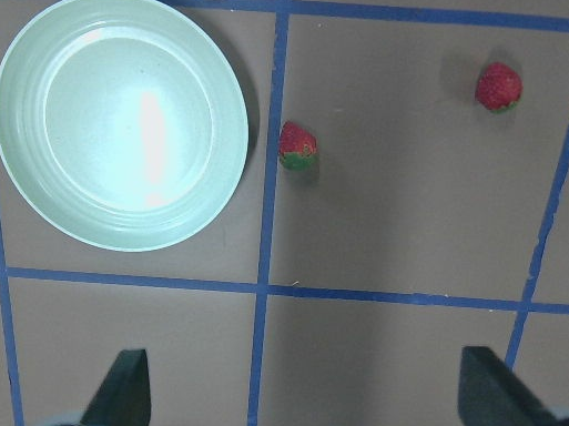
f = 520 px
The physical width of the strawberry at (x=499, y=87) comes out to 1.3 inches.
The camera sees the plate at a depth of 16.3 inches.
